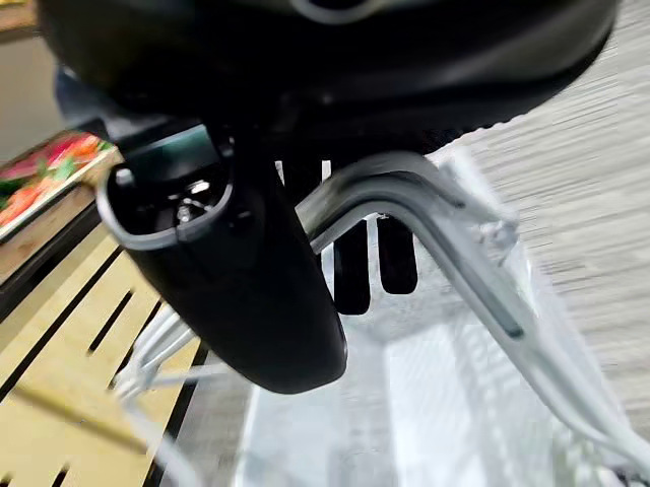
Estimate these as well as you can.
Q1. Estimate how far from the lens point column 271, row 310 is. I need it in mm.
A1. 71

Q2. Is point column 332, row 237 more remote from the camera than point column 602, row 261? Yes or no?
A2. No.

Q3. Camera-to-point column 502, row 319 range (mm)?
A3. 89

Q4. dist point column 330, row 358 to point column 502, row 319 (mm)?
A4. 51

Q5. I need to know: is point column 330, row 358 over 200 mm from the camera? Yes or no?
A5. No.

